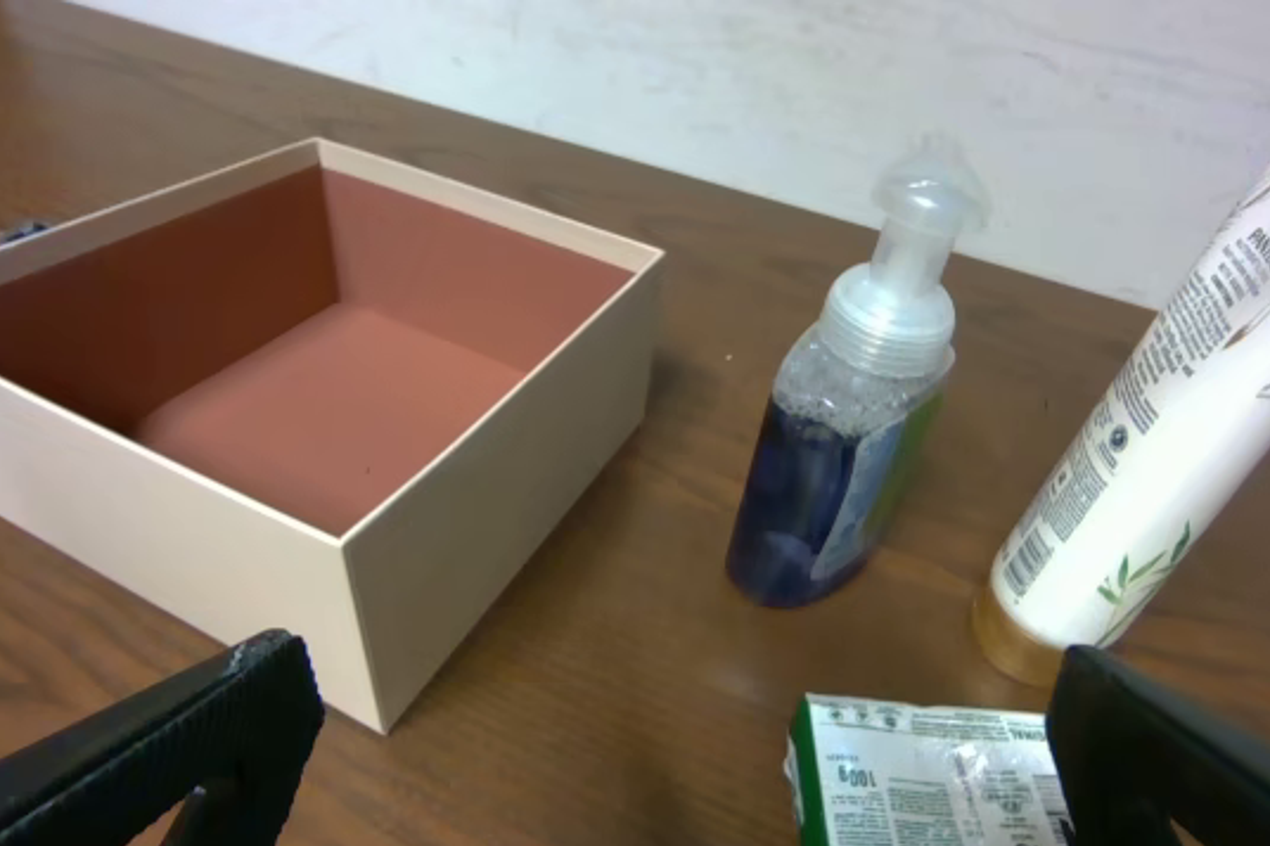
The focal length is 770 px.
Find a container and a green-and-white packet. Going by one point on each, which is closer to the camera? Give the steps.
Container: pixel (285, 380), depth ≈ 36.5 cm
Green-and-white packet: pixel (922, 780), depth ≈ 22.6 cm
Compare the depths: 22.6 < 36.5
Closer: green-and-white packet
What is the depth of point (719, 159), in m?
0.611
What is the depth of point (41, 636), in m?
0.249
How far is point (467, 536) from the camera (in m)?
0.242
